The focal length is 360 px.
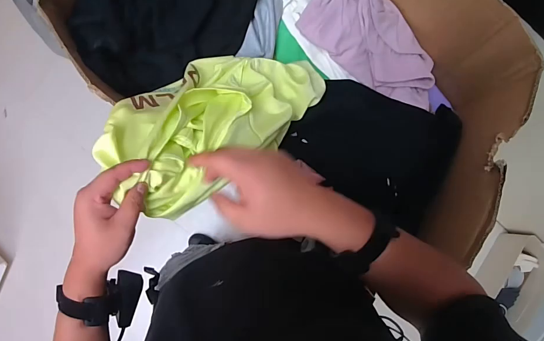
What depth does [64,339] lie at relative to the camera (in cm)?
31.6

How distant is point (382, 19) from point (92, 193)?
1.843ft

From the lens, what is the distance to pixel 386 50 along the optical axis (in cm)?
62.8

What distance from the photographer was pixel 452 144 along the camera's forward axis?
2.185 ft

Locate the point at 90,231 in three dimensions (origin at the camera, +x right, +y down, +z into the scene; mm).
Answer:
(-178, 62, 323)

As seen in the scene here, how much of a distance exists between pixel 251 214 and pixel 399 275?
16.2cm

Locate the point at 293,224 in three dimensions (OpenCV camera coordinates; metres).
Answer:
(0.021, 0.049, 0.332)

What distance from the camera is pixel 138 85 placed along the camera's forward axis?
1.715 ft

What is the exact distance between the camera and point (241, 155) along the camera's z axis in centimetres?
33.9

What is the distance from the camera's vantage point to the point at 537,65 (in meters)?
0.457

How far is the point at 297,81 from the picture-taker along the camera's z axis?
0.553m

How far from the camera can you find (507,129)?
0.489 meters

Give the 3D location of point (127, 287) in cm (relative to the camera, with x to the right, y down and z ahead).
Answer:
(-16.6, 13.9, 38.3)

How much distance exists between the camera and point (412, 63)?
0.647 m
